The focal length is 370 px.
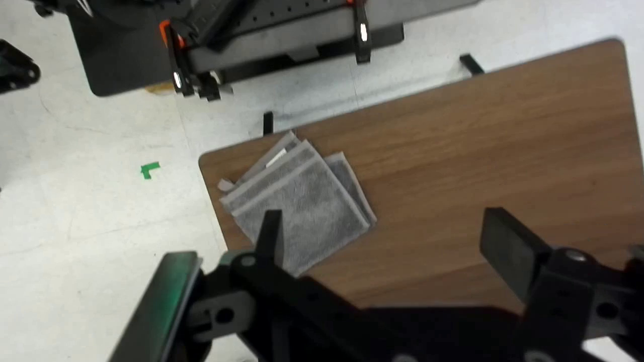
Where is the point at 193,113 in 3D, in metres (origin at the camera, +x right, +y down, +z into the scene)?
(-0.466, -0.247, 1.316)

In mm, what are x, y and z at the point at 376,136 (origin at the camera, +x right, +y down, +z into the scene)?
(76, -68, 537)

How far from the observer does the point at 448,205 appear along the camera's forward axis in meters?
0.549

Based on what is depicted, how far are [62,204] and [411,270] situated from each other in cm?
144.0

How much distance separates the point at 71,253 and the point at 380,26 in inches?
60.25

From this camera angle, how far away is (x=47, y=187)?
1427 millimetres

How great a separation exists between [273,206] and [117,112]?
108.2cm

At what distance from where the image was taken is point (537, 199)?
539 mm

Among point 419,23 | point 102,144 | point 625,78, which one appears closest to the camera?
point 625,78

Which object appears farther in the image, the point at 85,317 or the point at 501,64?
the point at 85,317

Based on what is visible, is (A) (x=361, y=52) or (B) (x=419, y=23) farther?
(B) (x=419, y=23)

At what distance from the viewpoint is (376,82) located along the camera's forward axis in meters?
1.229

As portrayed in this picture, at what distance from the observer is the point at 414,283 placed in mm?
579

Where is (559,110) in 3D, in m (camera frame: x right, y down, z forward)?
(0.326, -0.099, 0.511)

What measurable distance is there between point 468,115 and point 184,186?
112.4 cm

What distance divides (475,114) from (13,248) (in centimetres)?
179.6

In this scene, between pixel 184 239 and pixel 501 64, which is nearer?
pixel 501 64

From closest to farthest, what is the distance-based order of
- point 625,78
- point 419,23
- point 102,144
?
point 625,78, point 419,23, point 102,144

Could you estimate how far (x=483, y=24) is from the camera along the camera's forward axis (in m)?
1.165

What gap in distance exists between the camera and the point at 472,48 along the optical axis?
46.49 inches

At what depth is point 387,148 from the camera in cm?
53.8

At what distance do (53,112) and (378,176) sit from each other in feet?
4.522

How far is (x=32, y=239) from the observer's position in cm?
147.7
